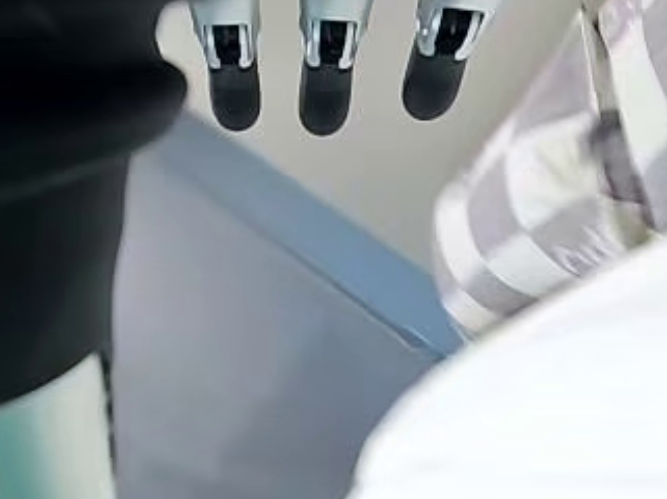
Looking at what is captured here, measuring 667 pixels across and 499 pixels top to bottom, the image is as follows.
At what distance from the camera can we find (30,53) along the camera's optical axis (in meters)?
0.048

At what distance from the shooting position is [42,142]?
1.95 inches

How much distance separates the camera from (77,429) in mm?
66

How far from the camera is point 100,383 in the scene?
2.73 inches

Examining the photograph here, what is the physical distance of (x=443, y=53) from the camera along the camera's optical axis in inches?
6.37

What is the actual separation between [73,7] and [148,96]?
0.010 m

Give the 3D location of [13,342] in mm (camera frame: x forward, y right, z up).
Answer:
(56, -30, -9)

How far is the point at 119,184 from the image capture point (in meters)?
0.061

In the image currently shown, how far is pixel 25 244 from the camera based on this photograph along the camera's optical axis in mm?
53

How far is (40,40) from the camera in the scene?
48mm

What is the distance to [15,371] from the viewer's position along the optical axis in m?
0.058

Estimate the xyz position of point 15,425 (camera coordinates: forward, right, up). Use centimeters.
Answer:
(6.0, -3.2, -1.8)

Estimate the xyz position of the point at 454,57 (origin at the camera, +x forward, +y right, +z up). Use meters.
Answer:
(0.164, 0.030, 0.049)
